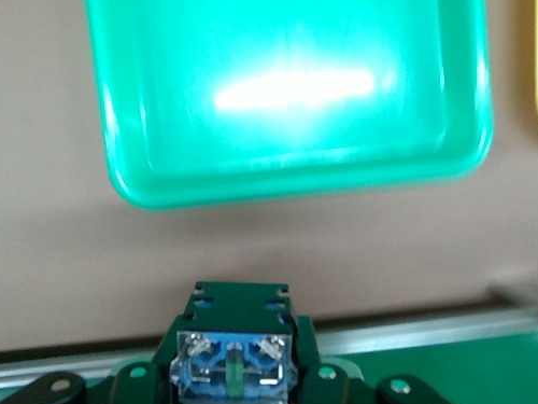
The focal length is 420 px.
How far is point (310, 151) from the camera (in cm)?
29.6
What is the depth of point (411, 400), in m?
0.102
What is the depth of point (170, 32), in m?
0.290
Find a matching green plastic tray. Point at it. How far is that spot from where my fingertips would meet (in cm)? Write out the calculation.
Where the fingertips would meet: pixel (245, 341), depth ≈ 16.4 cm
Matching green plastic tray: pixel (275, 63), depth ≈ 29.2 cm
Forward = object depth - fingertip depth = 29.2 - 16.4 = 12.8 cm
Right of the fingertips ≈ 1.3 cm
Down from the fingertips ≈ -14.8 cm
Straight-line distance = sqrt(forward^2 + right^2 + down^2) = sqrt(12.8^2 + 1.3^2 + (-14.8)^2) = 19.6 cm
